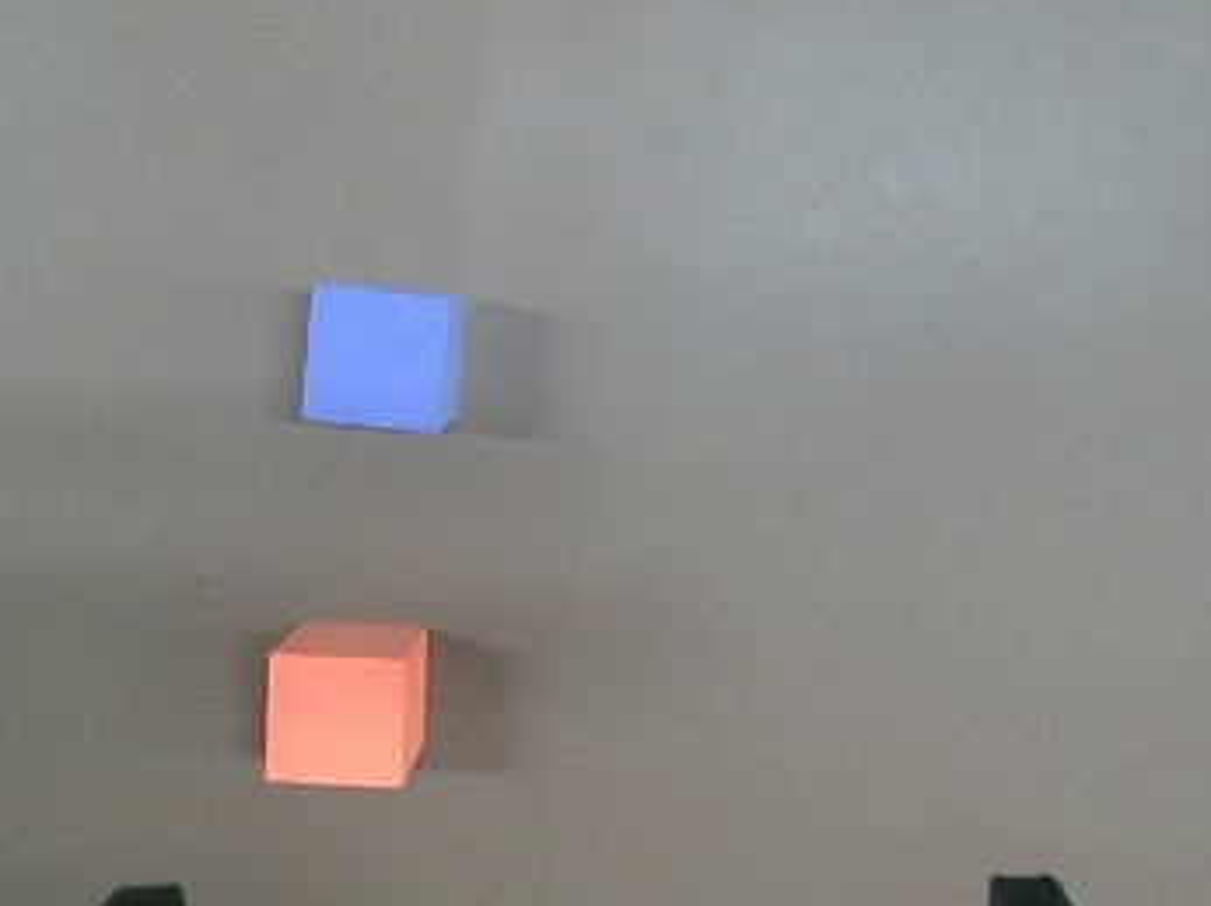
Prompt: Could you tell me the width of the orange block located at (341, 676)?
Response: 69 millimeters

Prompt: How wide do my fingers need to spread to hold the blue block located at (379, 344)?
Response: 66 millimeters

Prompt: What's the camera depth reading for the orange block located at (341, 676)?
Response: 615 millimeters

